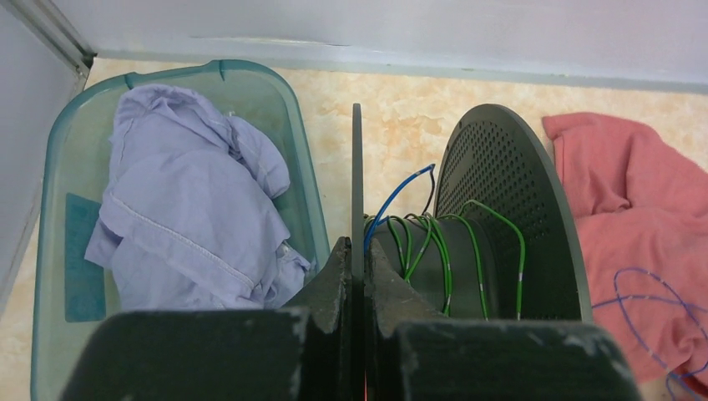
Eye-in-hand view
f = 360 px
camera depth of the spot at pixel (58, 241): 32.9 centimeters
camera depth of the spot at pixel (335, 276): 10.1 centimeters
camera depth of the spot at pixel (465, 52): 51.7 centimeters
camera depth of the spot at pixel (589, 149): 45.8 centimeters
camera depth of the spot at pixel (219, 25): 48.9 centimeters
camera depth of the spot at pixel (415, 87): 50.2 centimeters
